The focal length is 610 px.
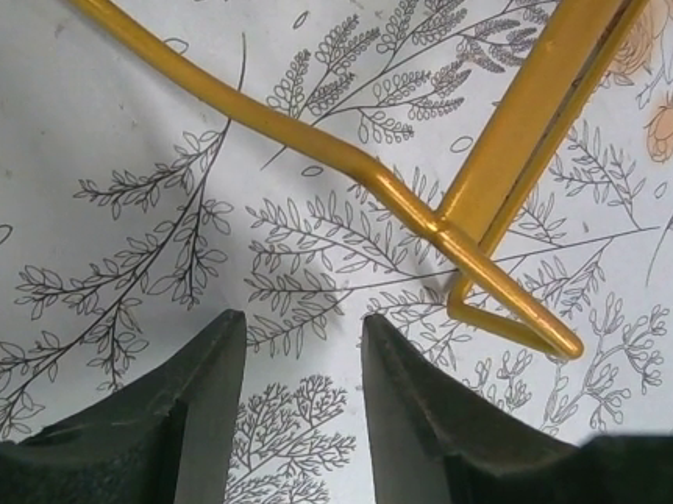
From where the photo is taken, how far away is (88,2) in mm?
120

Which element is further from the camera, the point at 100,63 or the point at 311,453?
the point at 311,453

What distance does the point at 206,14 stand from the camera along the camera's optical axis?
134 millimetres

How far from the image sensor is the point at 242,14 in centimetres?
13.8

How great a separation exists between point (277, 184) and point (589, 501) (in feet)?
0.396

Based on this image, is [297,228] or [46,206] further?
[297,228]

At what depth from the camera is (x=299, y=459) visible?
167 millimetres

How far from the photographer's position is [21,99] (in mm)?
120

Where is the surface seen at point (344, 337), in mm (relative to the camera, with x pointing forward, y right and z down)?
(167, 2, 24)

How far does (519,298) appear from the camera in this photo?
0.398ft

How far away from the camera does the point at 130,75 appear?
12.9 cm

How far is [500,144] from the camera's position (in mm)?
116

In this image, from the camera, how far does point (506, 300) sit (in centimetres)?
12.1

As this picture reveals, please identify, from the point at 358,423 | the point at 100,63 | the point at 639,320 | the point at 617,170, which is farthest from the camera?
the point at 639,320

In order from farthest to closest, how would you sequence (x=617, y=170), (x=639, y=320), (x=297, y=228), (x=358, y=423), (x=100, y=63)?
(x=639, y=320) → (x=617, y=170) → (x=358, y=423) → (x=297, y=228) → (x=100, y=63)

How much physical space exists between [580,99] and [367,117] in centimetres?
7.6

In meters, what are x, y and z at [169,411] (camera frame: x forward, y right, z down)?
(0.085, -0.024, 0.023)

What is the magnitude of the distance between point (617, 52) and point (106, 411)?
0.187 m

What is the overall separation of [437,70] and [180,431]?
122mm

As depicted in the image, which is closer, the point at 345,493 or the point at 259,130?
the point at 259,130

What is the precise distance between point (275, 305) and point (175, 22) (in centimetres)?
7.1

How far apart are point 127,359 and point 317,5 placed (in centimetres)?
9.6

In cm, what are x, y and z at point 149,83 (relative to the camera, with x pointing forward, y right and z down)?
(13.1, -4.1, -3.7)
